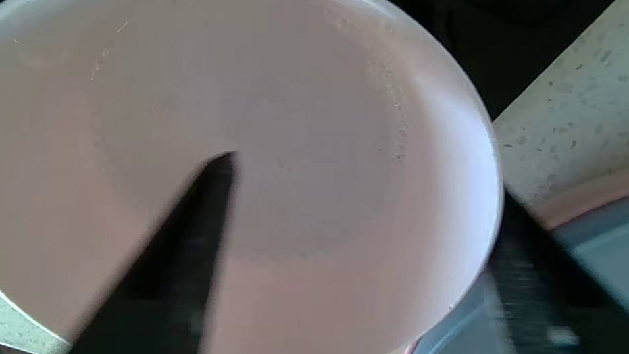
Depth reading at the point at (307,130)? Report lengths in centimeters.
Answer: Approximately 13.2 centimeters
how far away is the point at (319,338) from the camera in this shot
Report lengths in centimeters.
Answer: Approximately 12.5 centimeters
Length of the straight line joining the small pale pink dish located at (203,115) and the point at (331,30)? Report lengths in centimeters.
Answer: Approximately 4.4 centimeters
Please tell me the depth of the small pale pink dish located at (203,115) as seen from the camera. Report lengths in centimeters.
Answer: Approximately 12.9 centimeters
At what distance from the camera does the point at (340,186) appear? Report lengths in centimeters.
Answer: Approximately 13.7 centimeters
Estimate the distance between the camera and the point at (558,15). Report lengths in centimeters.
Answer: Approximately 12.4 centimeters
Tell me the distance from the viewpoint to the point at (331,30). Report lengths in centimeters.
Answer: Approximately 11.8 centimeters
